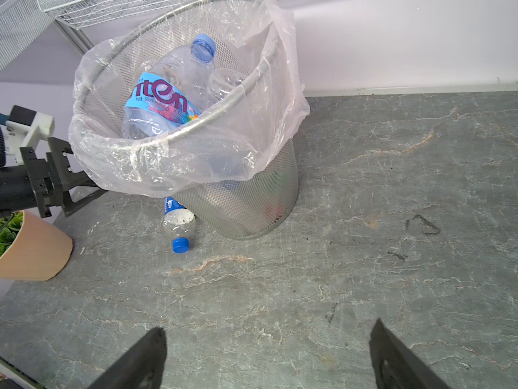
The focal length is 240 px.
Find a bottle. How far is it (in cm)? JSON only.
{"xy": [180, 219], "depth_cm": 46.7}
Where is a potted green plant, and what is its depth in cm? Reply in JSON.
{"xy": [27, 251], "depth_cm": 48.1}
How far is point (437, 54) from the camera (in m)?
0.478
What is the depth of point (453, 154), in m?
0.429
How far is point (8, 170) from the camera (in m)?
0.323
